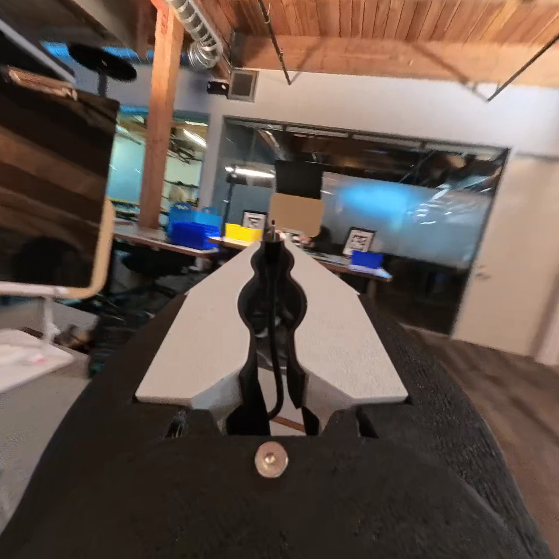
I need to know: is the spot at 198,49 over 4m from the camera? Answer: No.
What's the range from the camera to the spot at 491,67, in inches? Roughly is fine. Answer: 120in.
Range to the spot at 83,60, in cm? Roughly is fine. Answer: 181cm.
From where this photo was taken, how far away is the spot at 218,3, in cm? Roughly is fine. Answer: 309cm.
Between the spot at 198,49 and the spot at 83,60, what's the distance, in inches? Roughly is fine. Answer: 56in.
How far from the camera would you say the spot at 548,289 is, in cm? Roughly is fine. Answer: 347cm.
